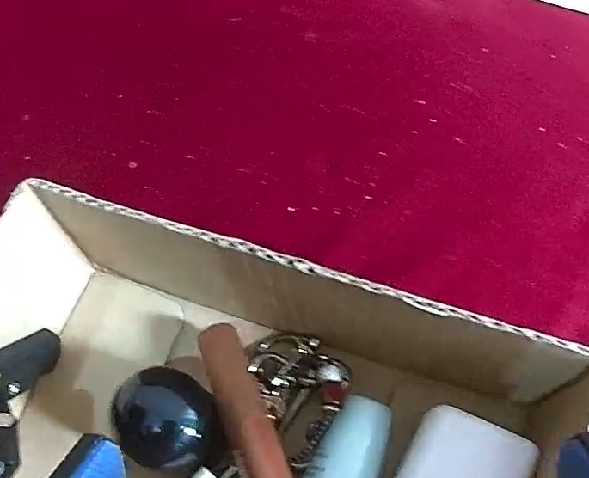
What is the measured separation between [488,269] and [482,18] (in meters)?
0.173

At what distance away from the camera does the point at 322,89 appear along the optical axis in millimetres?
274

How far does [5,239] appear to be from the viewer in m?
0.176

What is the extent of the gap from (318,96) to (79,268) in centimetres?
14.8

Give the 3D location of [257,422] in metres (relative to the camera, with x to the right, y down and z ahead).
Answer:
(-0.013, 0.061, 0.168)

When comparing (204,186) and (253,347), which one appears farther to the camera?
(204,186)

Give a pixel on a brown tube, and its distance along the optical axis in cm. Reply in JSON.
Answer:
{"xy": [250, 432], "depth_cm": 16.5}

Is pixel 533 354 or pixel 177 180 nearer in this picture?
pixel 533 354

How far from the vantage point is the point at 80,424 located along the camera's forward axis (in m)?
0.200

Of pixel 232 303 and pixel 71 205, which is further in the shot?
pixel 232 303

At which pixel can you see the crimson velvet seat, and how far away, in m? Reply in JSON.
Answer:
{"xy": [438, 134], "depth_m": 0.251}

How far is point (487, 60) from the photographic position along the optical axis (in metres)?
0.273

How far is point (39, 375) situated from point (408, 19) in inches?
10.89

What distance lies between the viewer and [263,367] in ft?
0.642

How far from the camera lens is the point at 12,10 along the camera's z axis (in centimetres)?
36.9

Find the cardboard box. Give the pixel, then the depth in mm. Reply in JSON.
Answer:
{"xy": [268, 258], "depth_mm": 155}

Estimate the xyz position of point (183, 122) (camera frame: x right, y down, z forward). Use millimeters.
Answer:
(-60, -63, 274)

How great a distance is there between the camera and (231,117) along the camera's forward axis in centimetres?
27.1

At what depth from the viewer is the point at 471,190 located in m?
0.235

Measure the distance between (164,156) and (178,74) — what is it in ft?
0.202
